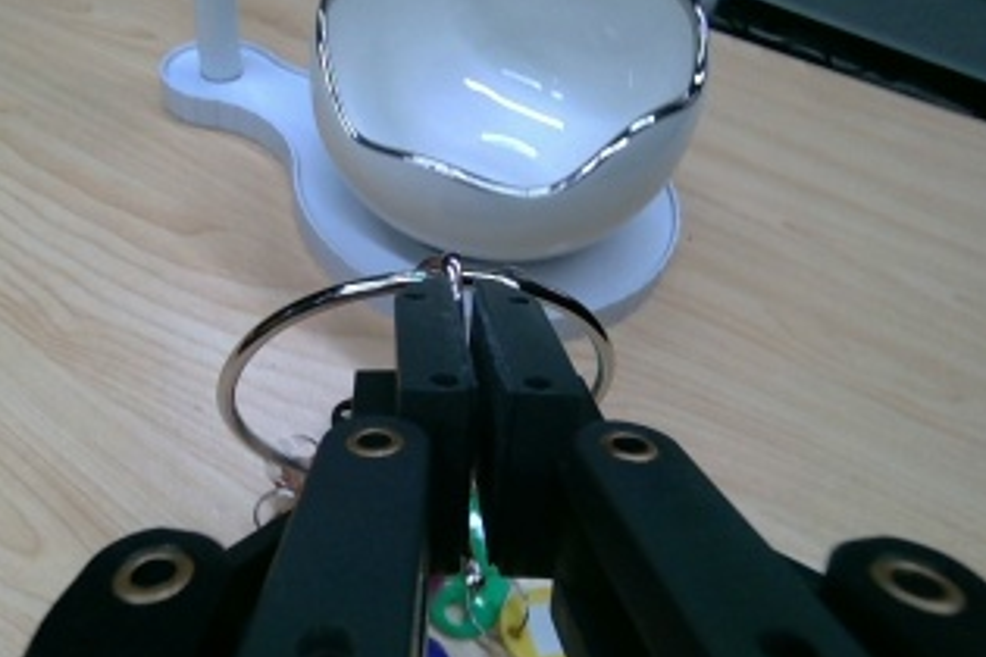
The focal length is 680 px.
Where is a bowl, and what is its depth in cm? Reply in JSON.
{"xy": [511, 64], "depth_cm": 28.6}
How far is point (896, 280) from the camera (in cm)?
29.8
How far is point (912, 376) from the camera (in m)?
0.26
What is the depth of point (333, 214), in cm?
27.3
